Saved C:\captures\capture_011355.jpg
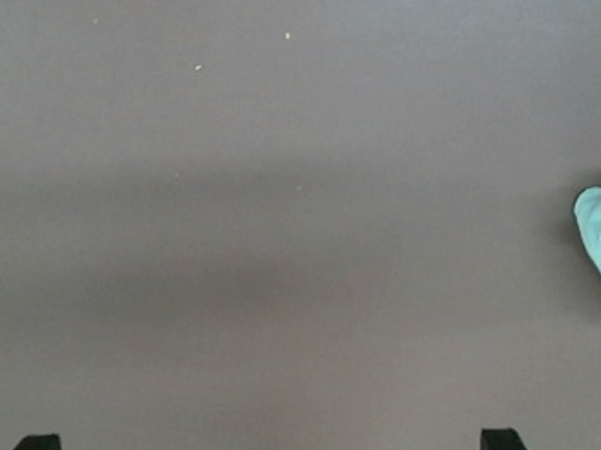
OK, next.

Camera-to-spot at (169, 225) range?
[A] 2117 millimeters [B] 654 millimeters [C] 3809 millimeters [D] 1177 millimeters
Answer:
[B]
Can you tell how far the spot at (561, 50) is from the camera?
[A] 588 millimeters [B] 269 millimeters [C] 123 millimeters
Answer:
[A]
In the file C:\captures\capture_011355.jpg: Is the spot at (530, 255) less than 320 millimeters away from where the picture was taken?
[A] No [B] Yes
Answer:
[A]
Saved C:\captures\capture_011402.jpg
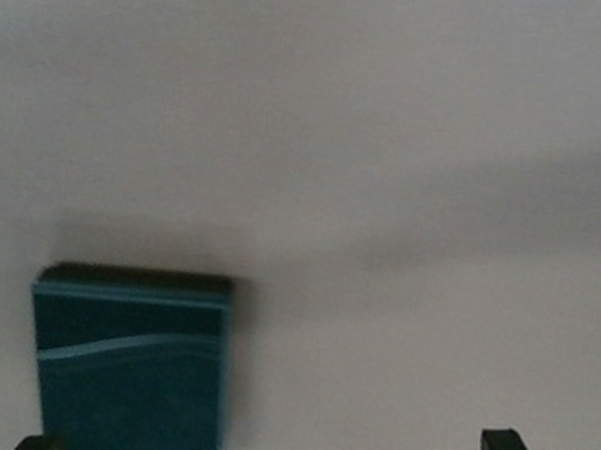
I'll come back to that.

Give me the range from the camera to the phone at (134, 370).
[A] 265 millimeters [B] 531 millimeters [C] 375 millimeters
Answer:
[A]
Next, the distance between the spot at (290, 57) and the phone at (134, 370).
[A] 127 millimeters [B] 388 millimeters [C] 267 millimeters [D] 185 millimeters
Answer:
[A]
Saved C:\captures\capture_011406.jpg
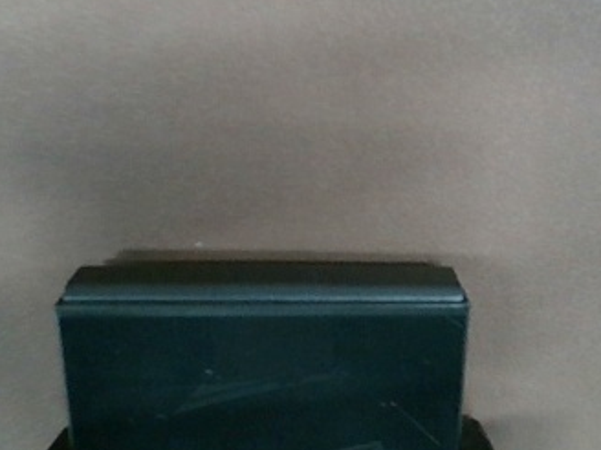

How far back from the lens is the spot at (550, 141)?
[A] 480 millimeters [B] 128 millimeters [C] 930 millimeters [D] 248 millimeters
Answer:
[B]
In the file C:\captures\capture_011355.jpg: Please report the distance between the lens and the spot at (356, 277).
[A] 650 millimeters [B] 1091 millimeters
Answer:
[A]
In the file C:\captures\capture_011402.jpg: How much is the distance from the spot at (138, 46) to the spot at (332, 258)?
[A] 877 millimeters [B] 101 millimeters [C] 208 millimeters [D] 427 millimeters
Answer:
[B]
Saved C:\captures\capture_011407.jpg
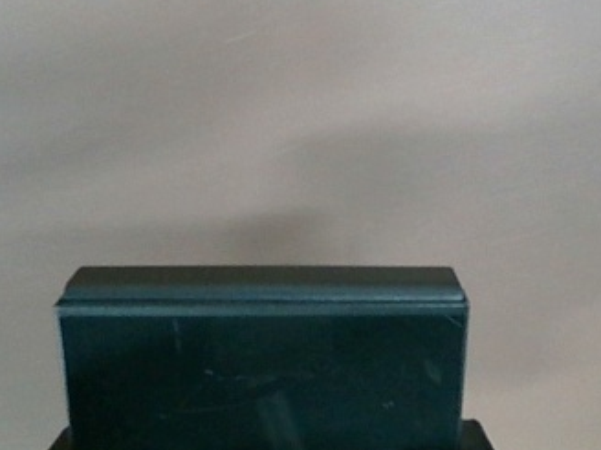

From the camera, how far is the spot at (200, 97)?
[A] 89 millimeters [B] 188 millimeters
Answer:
[B]
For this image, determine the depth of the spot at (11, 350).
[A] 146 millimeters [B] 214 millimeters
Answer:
[B]
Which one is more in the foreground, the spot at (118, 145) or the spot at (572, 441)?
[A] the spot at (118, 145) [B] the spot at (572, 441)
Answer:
[A]
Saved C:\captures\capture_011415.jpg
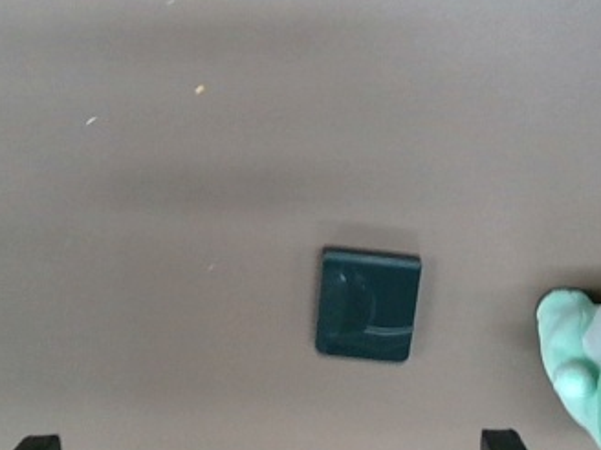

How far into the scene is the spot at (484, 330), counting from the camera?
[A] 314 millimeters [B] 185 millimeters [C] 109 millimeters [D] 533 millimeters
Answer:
[D]
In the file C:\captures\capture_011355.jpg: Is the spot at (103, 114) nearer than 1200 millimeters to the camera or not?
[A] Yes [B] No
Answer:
[A]
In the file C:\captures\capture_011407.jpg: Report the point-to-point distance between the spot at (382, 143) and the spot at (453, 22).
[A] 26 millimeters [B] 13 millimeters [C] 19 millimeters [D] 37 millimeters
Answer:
[D]
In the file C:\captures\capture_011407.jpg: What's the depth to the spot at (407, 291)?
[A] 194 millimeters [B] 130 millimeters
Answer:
[B]
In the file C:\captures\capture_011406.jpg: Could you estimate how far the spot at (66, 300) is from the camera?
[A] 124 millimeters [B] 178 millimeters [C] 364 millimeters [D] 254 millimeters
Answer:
[A]
